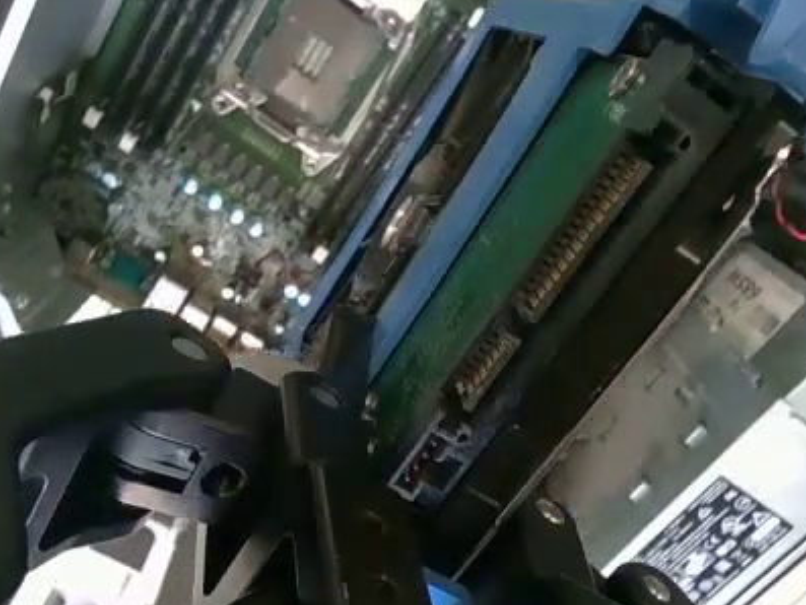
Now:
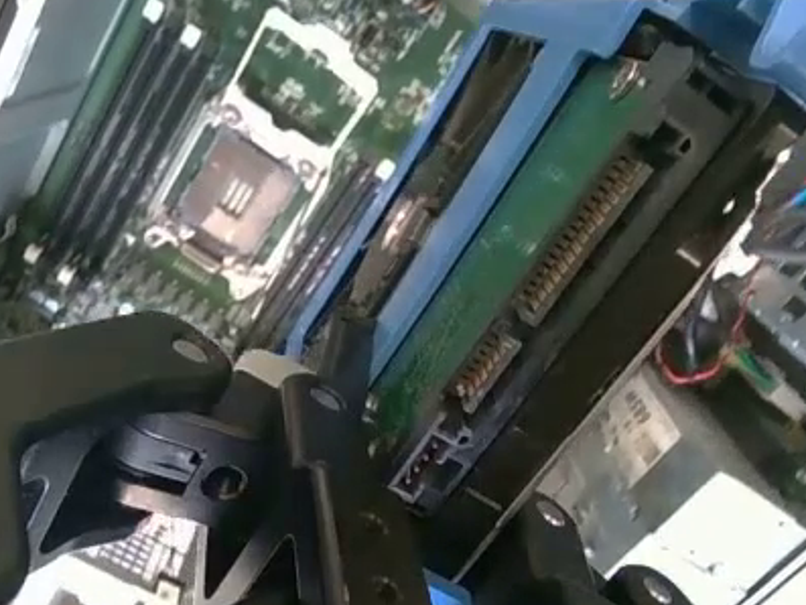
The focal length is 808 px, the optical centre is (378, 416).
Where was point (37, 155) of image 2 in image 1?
[101, 3]
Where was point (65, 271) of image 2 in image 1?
[127, 138]
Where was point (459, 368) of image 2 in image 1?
moved
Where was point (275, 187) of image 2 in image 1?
[356, 45]
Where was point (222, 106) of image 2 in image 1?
out of view
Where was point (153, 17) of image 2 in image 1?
out of view
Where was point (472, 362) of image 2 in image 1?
moved
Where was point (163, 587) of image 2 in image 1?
hidden
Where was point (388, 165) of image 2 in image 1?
[480, 19]
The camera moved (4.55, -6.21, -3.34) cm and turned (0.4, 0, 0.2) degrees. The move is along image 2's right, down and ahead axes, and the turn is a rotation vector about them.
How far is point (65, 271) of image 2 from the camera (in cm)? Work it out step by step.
Match in image 1: (127, 138)
Lens distortion: small
Corrected for the turn = (127, 138) rotated by (-0.4, 0, -0.2) degrees = (127, 145)
Parallax in y = 145 − 271 = -126 px
Pixels from centre = 145 − 416 = -271 px
Depth = (focal length × move down − pixels from centre × move ahead) / parallax = (808 × (-6.21) − (-271) × (-3.34)) / (-126) = (-5017.68 − 905.14) / (-126) = -5922.82 / (-126) = 47.0 cm
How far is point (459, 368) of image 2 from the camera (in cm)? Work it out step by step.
Match in image 1: it moved, so can't triangulate
Depth ≈ 12.0 cm
